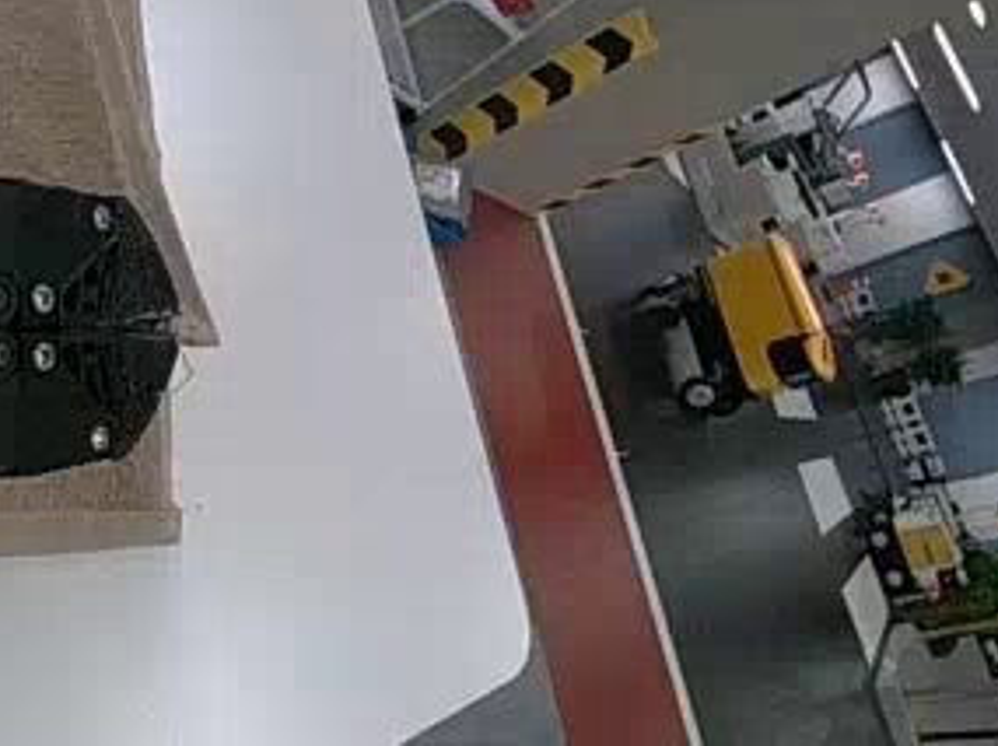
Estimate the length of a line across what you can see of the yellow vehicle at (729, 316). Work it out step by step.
Real span ~ 72.3 cm
Opposite edges: (707, 265), (764, 396)
Apparent span = sqrt((764 - 707)**2 + (396 - 265)**2) = 143 px
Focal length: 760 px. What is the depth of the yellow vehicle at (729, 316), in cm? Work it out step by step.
Depth = focal length * real span / apparent span = 760 * 72.3 / 143 = 384.3 cm
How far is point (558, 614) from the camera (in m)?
2.209
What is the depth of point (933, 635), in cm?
689.7
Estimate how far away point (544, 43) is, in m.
2.216
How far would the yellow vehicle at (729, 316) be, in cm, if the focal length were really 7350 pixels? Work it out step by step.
Depth = focal length * real span / apparent span = 7350 * 72.3 / 143 = 3716.1 cm
